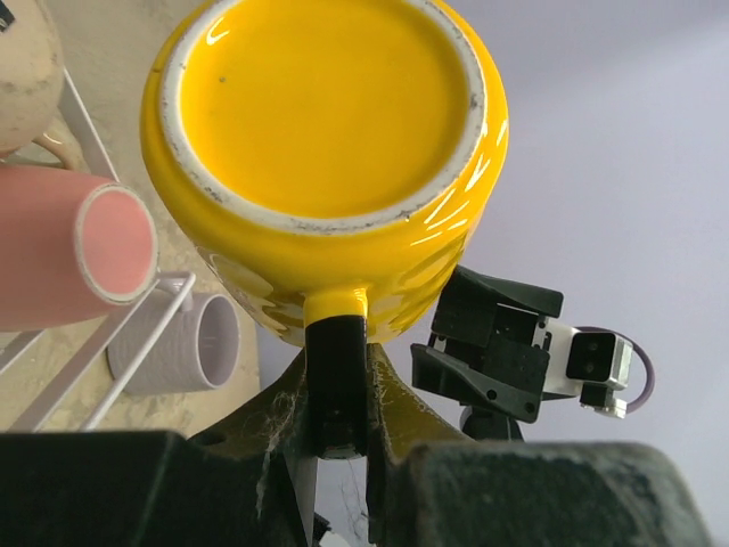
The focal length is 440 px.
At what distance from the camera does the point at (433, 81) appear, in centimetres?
9.8 cm
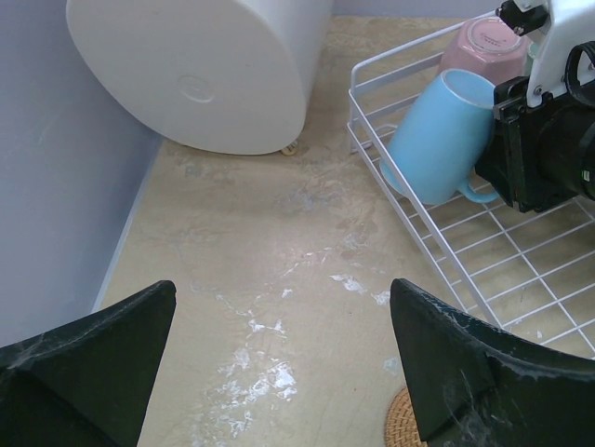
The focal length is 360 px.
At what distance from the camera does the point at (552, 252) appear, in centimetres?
39.1 cm
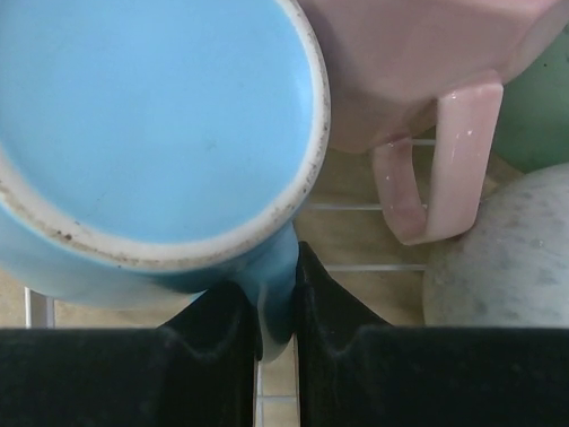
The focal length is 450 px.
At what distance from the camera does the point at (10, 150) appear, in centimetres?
5.9 cm
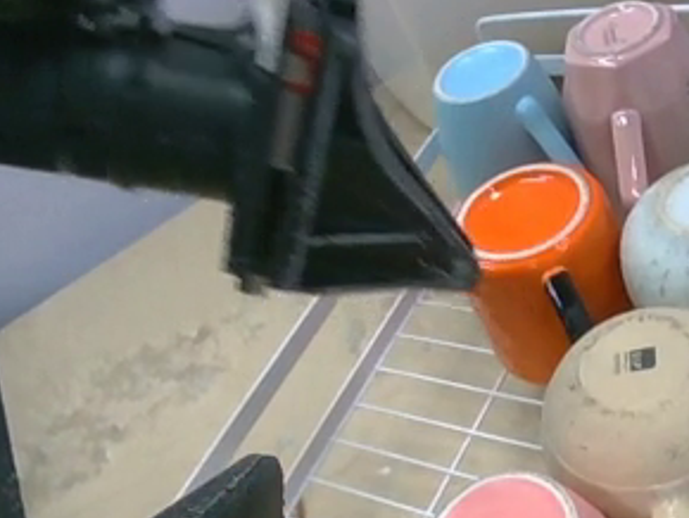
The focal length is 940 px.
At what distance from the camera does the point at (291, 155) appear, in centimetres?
30.1 cm
